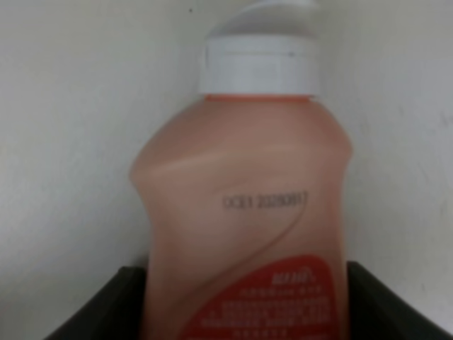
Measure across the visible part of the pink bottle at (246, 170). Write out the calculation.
Actual size ≈ 4.6 cm
Endpoints: (131, 170), (345, 170)
Size in the image = 345 − 131 = 214 px
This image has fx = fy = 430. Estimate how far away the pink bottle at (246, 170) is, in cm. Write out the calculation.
Distance = focal length × actual size / size in the image = 430 × 4.6 / 214 = 9.2 cm
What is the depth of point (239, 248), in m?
0.086
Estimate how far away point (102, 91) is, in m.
0.109
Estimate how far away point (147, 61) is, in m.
0.108
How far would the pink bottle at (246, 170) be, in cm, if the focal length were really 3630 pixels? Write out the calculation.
Distance = focal length × actual size / size in the image = 3630 × 4.6 / 214 = 78.0 cm
